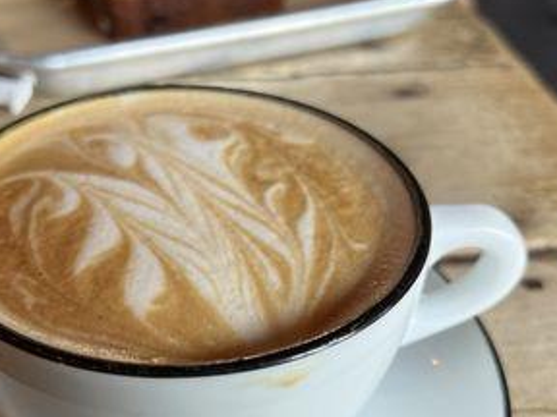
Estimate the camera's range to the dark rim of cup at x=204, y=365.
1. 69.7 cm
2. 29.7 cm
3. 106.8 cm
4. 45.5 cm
2
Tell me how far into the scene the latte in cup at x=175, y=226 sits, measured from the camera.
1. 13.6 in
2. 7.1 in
1
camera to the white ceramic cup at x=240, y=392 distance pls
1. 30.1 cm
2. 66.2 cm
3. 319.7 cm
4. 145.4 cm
1
